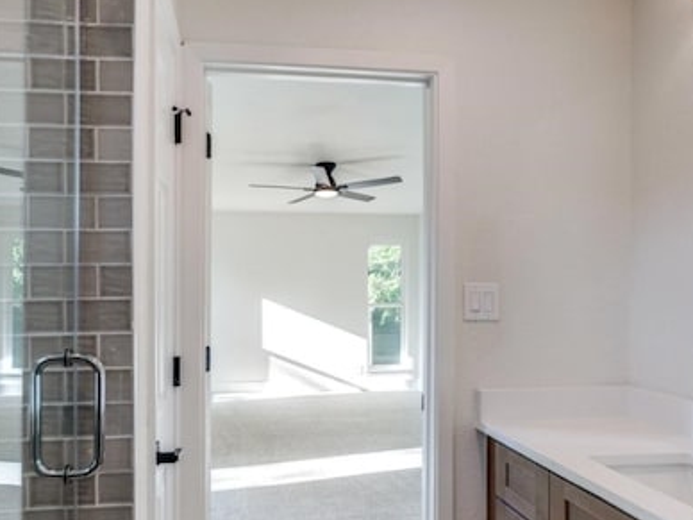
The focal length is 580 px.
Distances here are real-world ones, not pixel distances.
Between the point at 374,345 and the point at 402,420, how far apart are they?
2.21 metres

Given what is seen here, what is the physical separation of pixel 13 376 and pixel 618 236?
200 cm

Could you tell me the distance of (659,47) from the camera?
6.96 ft

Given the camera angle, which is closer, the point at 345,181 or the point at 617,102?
the point at 617,102

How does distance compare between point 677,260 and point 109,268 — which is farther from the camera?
point 677,260

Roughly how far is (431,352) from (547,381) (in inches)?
16.9

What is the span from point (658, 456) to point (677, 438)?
25 centimetres

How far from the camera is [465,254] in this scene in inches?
81.6

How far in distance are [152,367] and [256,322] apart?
6.51 m

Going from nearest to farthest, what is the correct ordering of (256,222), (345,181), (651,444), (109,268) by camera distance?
(109,268) → (651,444) → (345,181) → (256,222)

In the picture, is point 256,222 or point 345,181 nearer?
point 345,181

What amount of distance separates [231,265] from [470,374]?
19.6 ft

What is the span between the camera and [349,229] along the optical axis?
806 cm

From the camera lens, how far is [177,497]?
1.80 metres

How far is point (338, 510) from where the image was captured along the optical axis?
11.2 feet

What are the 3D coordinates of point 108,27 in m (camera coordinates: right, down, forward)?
(-0.53, -0.51, 1.25)

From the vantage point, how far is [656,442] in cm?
185

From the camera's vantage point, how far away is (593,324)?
2.18m

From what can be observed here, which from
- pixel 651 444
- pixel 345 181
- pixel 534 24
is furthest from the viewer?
pixel 345 181

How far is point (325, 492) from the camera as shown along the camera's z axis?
374cm

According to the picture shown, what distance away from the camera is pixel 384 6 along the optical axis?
205cm

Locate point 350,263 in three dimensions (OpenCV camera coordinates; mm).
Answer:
(31, 60, 8043)

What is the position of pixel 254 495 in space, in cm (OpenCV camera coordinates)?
(-59, 151, 360)
